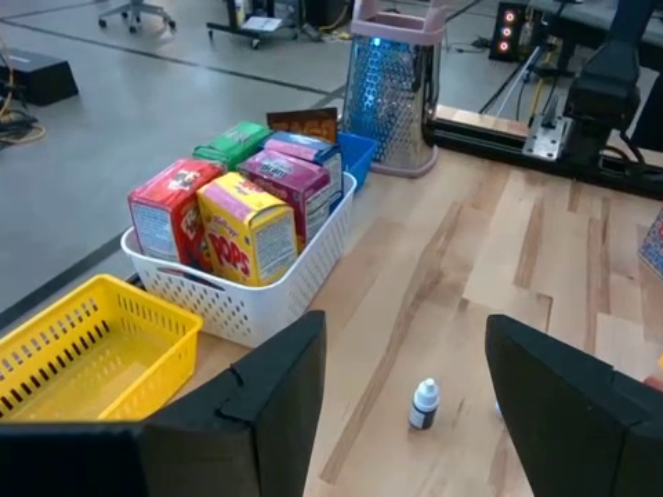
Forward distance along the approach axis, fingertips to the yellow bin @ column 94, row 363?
0.214 metres
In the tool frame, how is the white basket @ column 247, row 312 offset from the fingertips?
0.103 metres left, then 0.106 metres down, then 0.213 metres forward
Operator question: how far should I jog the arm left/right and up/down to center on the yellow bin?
0.235 metres left, then 0.155 metres down
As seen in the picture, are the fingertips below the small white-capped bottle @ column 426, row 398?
no
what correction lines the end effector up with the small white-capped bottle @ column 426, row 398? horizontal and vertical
0.032 metres right, then 0.153 metres down
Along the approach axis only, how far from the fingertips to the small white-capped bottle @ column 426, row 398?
0.171 metres
